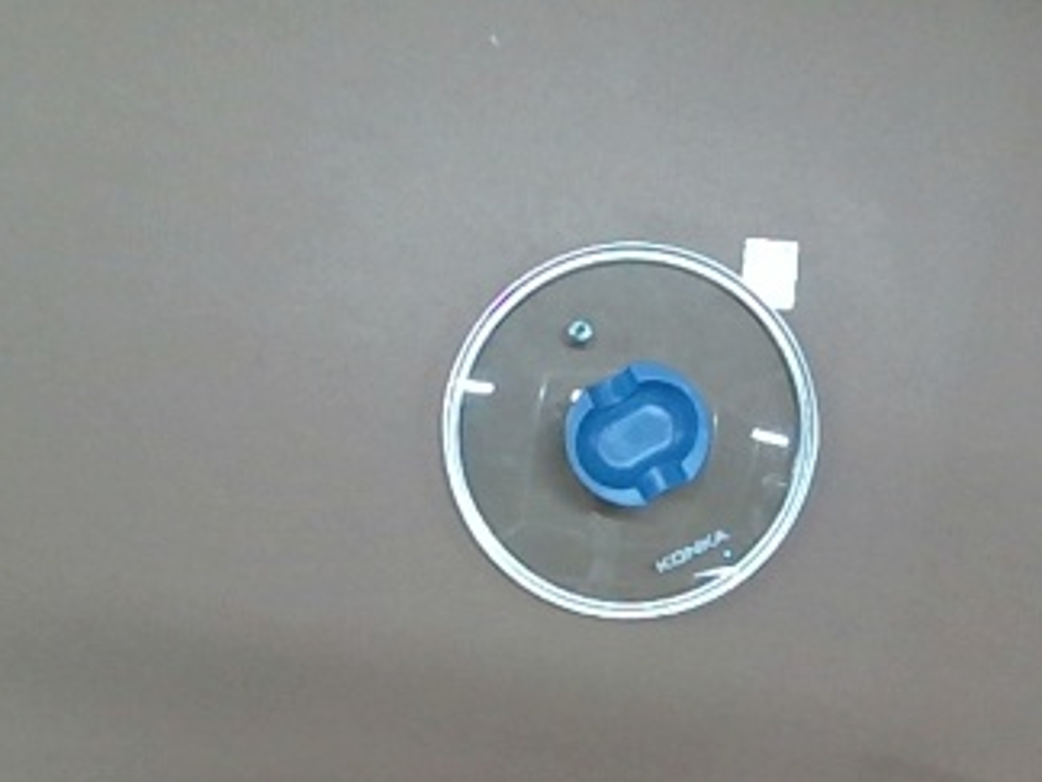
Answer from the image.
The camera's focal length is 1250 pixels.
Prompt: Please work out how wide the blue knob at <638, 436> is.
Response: 5.9 cm

